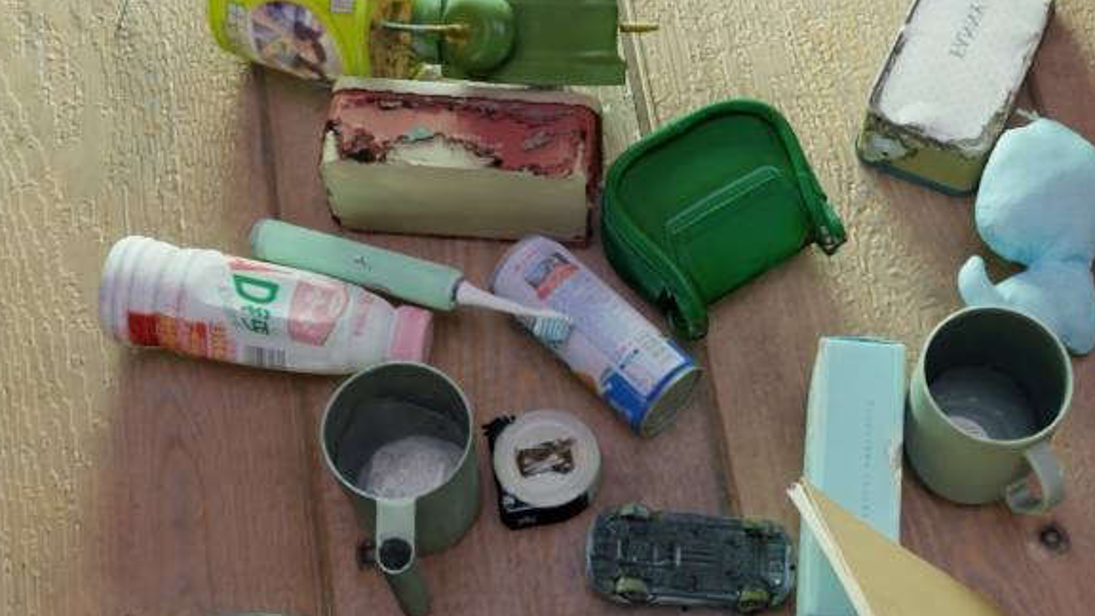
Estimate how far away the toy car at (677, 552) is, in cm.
100.1
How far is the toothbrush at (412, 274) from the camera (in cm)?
105.8
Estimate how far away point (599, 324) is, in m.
1.02
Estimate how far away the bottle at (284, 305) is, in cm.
105.8
